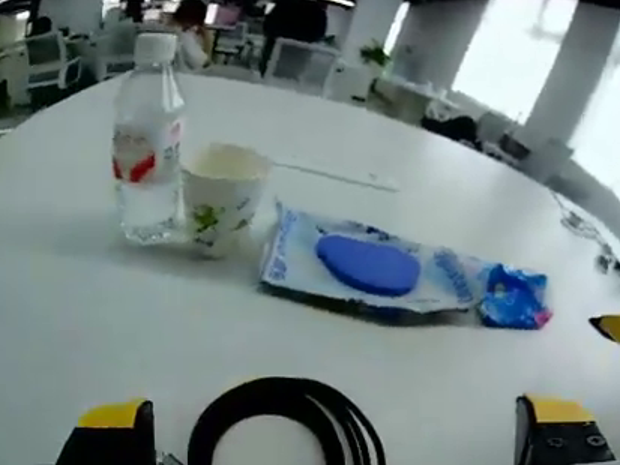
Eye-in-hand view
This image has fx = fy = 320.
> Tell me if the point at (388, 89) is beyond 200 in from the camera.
No.
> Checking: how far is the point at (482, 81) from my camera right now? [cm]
Approx. 320.6 cm.
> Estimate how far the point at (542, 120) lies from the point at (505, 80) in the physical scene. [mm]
Approx. 861 mm.
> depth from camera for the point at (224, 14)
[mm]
Approx. 2613 mm.
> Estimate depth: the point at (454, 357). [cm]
Approx. 24.3 cm.
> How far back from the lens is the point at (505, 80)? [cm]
Approx. 281.7 cm.
